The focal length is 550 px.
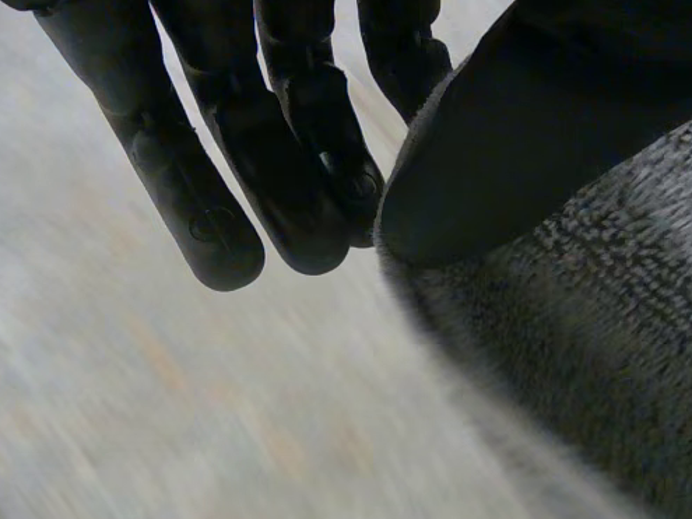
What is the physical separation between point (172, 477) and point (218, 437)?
5.8 centimetres

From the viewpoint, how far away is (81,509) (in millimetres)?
537

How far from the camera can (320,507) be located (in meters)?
0.518

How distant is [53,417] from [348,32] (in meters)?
0.519

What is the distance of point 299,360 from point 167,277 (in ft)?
0.550

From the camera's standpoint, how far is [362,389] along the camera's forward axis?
54.4 cm

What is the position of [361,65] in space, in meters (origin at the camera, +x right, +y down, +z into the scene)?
(0.018, -0.218, 0.624)

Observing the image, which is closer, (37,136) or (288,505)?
(288,505)

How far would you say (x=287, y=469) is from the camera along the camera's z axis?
53.0cm

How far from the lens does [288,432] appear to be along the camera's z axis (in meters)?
0.538

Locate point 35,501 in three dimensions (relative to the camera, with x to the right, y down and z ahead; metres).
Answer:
(-0.306, 0.239, 0.544)

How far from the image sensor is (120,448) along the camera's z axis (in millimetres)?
548

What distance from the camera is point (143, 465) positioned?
54.2 cm

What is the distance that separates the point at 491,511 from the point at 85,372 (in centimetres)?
42.8

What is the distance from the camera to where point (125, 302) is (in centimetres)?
58.5

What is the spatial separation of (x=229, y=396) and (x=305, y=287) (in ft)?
0.438

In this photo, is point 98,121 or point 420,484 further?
point 98,121

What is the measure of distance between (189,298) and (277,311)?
0.309 ft

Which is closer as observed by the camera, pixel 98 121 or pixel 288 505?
pixel 288 505

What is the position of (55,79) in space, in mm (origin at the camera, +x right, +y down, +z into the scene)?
(-338, -210, 662)

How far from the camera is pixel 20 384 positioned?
1.885 feet
